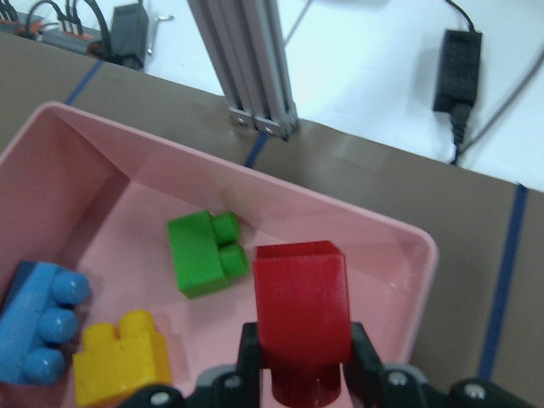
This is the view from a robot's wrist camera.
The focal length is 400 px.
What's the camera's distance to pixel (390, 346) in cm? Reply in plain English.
I'd estimate 25.1 centimetres.
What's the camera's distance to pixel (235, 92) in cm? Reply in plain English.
I'd estimate 36.7 centimetres.
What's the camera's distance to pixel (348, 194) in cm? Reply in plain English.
I'd estimate 36.6 centimetres.
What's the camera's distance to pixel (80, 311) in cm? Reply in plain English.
I'd estimate 35.3 centimetres.
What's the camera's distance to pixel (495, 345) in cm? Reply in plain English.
I'd estimate 29.6 centimetres.
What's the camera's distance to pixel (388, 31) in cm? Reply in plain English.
I'd estimate 54.3 centimetres.
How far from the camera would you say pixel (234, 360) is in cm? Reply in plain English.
It's about 31.8 centimetres away.
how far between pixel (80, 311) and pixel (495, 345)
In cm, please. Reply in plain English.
Estimated: 34.4 centimetres.
